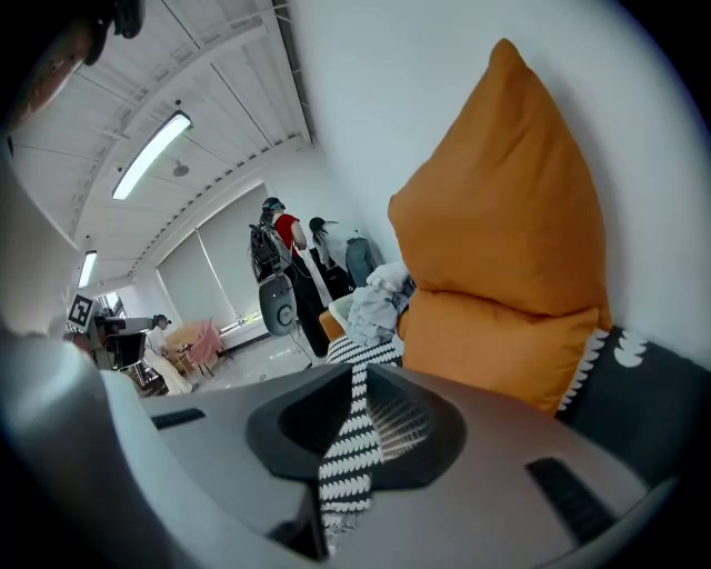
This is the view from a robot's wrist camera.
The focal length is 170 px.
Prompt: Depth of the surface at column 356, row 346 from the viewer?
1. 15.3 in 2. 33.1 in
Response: 2

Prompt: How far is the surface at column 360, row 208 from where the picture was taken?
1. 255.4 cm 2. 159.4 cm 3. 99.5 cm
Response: 2

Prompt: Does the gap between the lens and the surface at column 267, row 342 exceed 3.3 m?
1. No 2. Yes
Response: 1

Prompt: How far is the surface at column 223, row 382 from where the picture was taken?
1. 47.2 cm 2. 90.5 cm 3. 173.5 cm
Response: 3

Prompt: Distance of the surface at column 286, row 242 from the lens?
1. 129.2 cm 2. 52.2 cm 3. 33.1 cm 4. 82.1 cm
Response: 1

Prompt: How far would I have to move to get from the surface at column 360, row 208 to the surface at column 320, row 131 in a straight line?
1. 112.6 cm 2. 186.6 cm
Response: 1

